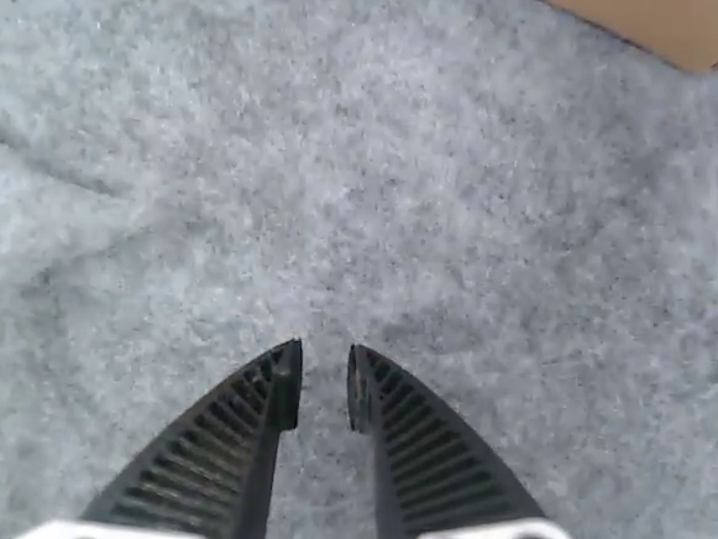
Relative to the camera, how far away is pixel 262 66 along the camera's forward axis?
0.180 m

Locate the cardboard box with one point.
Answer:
[632,6]

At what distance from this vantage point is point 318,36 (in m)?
0.182

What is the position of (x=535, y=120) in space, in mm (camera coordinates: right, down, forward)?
(59, -49, 185)

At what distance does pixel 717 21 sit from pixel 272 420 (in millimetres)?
173

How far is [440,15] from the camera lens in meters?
0.185

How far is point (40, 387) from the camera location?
0.161 metres

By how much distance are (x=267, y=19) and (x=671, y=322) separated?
16.2cm

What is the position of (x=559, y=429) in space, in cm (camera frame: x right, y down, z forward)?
(6.2, 4.9, 17.1)

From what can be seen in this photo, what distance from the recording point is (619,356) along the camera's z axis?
175mm

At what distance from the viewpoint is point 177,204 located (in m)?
0.172

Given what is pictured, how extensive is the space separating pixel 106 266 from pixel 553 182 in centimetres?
14.3

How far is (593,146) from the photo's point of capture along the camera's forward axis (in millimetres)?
185

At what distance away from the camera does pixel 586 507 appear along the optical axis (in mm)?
169

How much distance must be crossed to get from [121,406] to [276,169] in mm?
84
